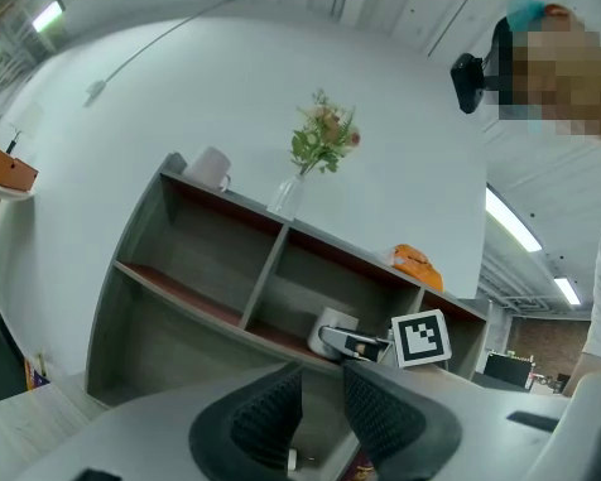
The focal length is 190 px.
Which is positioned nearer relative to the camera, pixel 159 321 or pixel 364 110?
pixel 159 321

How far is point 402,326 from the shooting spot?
203 mm

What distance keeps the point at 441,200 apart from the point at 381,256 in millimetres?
388

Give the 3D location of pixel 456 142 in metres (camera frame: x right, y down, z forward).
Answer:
(0.688, -0.479, 0.665)

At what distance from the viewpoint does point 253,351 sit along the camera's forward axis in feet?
1.311

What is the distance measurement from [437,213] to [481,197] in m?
0.317

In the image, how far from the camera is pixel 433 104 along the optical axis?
72.5 cm

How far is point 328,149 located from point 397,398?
0.441 meters

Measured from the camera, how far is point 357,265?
1.334ft

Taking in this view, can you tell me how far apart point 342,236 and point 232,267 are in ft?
0.944

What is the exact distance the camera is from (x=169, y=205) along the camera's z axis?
1.415ft

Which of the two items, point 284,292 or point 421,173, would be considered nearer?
point 284,292

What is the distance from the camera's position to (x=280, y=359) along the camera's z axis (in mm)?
395

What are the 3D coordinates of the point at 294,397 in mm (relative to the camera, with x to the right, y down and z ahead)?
(-6, 90, 89)

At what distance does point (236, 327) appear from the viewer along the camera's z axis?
0.303m

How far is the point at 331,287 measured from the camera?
0.461 m

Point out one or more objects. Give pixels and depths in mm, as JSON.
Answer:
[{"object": "cup", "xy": [333, 321], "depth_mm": 342}]

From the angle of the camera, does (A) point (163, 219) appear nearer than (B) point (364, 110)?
Yes
